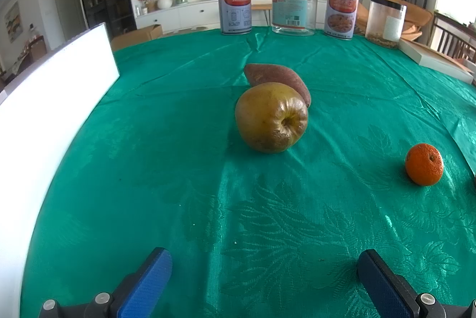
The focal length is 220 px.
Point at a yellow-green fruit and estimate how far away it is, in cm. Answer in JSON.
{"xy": [271, 115], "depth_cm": 12.4}
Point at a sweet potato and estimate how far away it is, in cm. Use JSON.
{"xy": [257, 73], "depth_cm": 17.4}
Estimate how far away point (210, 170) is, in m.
0.146
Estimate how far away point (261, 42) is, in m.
0.309
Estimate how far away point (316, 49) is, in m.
0.298
